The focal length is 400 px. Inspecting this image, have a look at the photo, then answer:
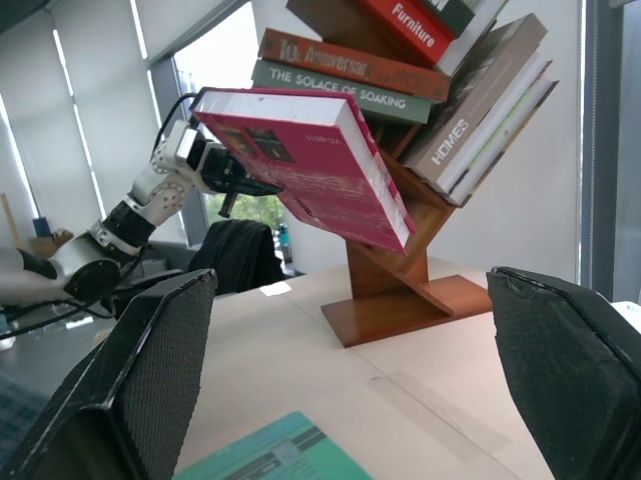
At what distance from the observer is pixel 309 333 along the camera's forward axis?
0.66m

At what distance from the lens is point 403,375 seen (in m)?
0.52

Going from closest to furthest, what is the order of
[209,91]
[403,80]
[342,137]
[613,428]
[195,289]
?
[613,428] < [195,289] < [342,137] < [209,91] < [403,80]

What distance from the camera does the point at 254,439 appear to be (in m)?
0.40

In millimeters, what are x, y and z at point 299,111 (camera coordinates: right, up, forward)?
(-11, 101, 308)

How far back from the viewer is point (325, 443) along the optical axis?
1.260 ft

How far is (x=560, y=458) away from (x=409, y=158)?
1.707ft

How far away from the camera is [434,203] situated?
2.036 feet

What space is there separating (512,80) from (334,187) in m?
0.33

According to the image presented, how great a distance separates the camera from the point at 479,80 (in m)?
0.52

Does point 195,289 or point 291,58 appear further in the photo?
point 291,58

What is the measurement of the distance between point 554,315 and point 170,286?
0.07 m

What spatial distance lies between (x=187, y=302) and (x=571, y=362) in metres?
0.07

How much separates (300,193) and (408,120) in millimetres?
180

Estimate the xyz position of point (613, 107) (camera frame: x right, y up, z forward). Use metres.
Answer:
(0.624, 0.279, 0.814)

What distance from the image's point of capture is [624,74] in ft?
2.61

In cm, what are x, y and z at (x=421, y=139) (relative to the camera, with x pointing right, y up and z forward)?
(15.3, 14.5, 56.4)

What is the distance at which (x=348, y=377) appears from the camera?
52.8 centimetres

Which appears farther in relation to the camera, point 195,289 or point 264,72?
point 264,72

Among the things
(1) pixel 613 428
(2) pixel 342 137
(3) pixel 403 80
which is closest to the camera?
(1) pixel 613 428

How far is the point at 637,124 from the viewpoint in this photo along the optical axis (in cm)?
79.6

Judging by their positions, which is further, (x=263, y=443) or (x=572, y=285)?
(x=263, y=443)

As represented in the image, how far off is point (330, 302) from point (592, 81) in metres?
0.72
